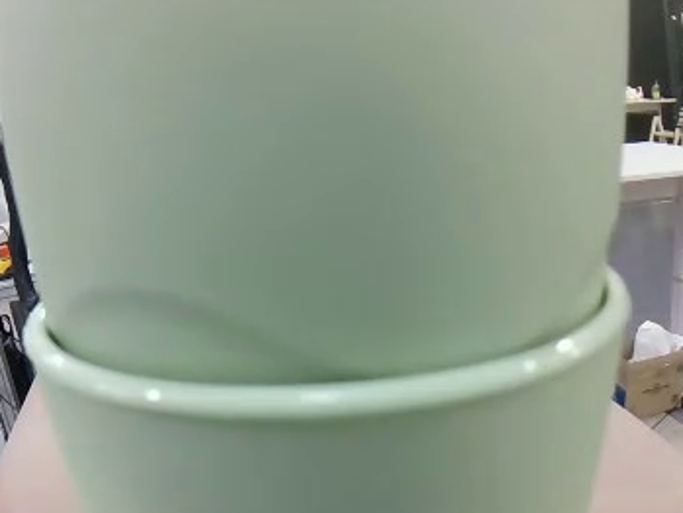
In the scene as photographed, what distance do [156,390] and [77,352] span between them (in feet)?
0.043

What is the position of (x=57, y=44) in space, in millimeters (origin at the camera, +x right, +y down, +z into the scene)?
(-27, -21, 62)

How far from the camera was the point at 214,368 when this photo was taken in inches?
2.63

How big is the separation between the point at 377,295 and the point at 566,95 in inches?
1.08

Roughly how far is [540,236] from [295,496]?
0.035 m

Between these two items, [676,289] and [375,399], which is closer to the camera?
[375,399]

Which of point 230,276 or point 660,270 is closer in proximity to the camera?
point 230,276

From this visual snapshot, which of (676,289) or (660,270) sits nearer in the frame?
(676,289)

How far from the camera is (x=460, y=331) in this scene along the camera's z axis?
0.067m

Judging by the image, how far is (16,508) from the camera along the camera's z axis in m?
0.562

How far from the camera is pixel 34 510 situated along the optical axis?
1.831 ft

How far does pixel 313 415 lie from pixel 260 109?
0.092ft

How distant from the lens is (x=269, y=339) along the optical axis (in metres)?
0.065

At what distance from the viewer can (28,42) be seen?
0.209 ft

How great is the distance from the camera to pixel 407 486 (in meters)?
0.067

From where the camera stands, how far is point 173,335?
2.65 inches

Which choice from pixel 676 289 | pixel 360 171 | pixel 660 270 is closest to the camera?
pixel 360 171

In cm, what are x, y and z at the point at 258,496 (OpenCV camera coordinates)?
(-0.8, 2.4, 6.7)

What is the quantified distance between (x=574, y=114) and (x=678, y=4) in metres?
7.513

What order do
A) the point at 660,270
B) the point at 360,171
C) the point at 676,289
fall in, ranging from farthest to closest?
the point at 660,270
the point at 676,289
the point at 360,171

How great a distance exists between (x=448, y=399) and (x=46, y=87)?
0.163 ft

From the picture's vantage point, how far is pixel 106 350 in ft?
0.231

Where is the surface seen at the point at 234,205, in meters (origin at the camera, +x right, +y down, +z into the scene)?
(-0.009, -0.005, 0.062)
